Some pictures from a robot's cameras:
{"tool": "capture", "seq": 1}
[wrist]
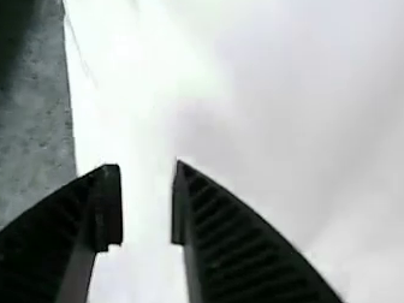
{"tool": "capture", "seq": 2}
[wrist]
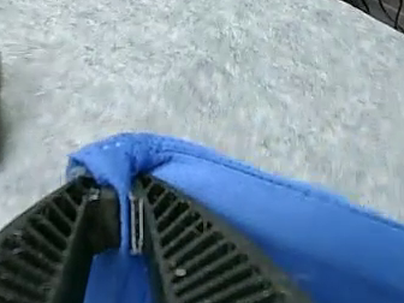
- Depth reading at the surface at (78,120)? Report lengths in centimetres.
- ~28.8 centimetres.
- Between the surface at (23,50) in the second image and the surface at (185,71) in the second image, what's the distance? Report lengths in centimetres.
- ~9.4 centimetres.
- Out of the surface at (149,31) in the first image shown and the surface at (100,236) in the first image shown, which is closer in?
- The surface at (100,236) in the first image shown.
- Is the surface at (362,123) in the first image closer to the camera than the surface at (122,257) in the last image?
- No.
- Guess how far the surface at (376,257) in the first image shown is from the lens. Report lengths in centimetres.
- ~19.2 centimetres.
